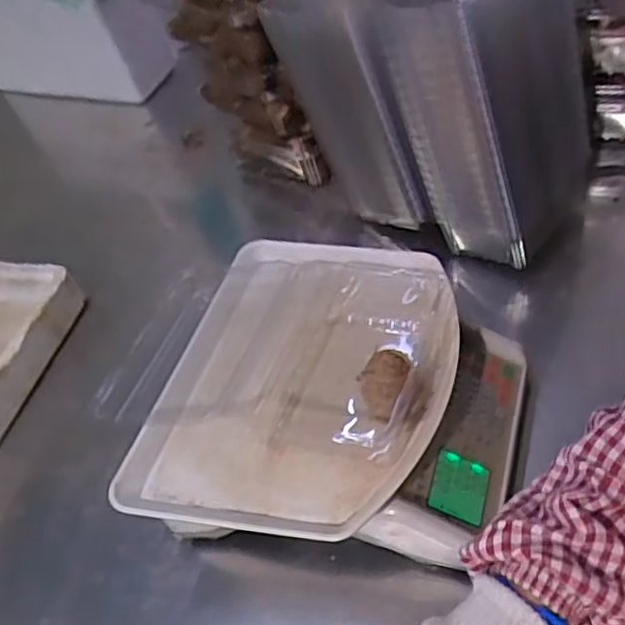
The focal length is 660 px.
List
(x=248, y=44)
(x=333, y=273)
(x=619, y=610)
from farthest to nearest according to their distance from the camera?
(x=248, y=44)
(x=333, y=273)
(x=619, y=610)

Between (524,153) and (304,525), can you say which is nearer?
(304,525)

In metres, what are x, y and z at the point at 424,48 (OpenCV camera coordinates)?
(0.110, -0.229, 0.653)

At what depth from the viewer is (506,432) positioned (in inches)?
23.06

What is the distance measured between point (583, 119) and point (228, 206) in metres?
0.602

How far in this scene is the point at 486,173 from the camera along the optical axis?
69.8cm

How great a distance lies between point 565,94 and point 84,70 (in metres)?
0.885

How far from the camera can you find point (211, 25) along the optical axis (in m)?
0.964

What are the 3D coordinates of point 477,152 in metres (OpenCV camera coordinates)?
(0.170, -0.154, 0.687)

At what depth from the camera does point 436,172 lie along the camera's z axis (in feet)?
2.497

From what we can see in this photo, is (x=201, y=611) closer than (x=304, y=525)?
No

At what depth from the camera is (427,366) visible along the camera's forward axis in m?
0.562

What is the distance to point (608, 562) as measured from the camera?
29.3cm

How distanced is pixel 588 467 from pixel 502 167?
414 millimetres

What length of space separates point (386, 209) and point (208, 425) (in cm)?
43.1

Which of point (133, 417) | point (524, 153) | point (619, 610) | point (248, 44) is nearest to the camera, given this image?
point (619, 610)

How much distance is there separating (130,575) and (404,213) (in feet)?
1.658

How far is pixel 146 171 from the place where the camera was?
3.878 feet

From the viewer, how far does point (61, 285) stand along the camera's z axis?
917 mm

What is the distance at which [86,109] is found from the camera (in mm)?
1267

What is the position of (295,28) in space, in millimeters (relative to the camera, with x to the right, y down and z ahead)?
(-1, -287, 808)

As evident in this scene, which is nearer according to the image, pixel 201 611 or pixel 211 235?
pixel 201 611

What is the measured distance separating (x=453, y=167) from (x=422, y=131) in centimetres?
4.6
